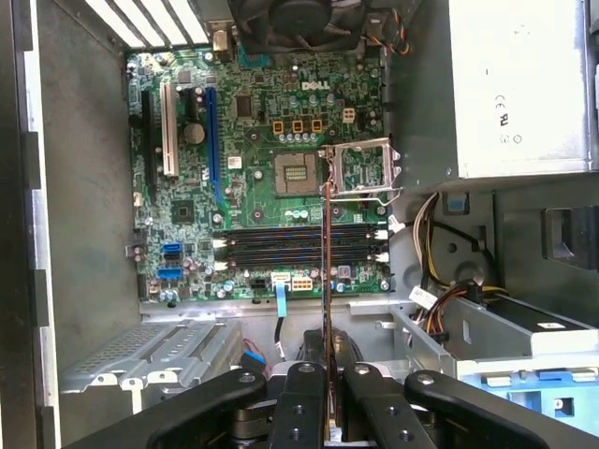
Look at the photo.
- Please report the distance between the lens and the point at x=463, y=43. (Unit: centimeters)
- 21.1 centimeters
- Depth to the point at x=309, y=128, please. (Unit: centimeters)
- 35.3 centimeters
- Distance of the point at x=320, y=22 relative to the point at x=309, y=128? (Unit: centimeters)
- 10.4 centimeters
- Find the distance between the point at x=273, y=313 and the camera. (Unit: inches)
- 14.6 inches
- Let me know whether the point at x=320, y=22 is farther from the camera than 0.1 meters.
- Yes
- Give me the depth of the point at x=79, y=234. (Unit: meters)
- 0.275 meters
